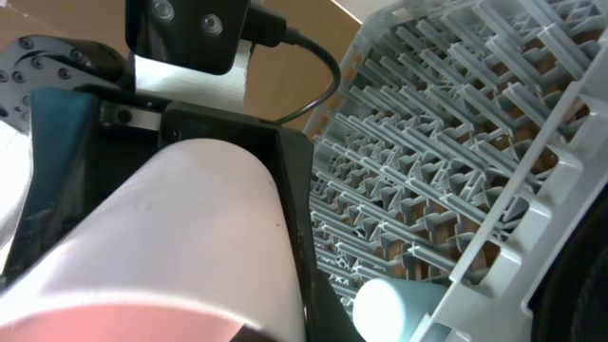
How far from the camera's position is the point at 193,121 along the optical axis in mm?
138

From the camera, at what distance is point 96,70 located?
19.0cm

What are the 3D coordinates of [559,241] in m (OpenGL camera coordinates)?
(0.192, -0.053, -0.227)

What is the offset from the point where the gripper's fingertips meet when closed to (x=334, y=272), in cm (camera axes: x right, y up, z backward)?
(5.1, -12.1, -37.7)

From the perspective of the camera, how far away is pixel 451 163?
0.382 m

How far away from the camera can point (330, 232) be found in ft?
1.676

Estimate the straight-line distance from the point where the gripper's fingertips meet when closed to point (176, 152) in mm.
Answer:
61

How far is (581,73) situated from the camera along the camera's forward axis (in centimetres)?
27.1

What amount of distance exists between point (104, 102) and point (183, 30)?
49 mm

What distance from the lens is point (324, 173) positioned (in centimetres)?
60.3

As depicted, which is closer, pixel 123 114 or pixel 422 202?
pixel 123 114

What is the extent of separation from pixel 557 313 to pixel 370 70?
482mm

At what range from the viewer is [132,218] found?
0.073m

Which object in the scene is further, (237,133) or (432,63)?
(432,63)

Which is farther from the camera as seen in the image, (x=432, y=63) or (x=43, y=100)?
(x=432, y=63)

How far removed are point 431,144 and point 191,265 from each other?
0.375 m

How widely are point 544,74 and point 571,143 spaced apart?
14.5cm

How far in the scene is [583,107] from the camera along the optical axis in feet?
0.738

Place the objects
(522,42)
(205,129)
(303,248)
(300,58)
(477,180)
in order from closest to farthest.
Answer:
(303,248)
(205,129)
(477,180)
(522,42)
(300,58)

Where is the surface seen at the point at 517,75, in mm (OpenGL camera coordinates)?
(233, 102, -330)

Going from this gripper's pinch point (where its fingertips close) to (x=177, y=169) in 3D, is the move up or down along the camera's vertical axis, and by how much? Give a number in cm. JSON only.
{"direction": "up", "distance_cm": 3.5}

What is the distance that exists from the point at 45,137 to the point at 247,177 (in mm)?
65

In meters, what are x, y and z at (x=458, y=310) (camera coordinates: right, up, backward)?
(0.114, -0.102, -0.222)

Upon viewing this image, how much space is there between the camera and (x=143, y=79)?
0.141m

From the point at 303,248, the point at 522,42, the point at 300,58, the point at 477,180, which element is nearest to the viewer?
the point at 303,248

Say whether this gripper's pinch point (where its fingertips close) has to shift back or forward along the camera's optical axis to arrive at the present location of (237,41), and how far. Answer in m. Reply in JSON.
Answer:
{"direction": "forward", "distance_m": 0.039}

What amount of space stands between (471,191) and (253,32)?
11.85 inches
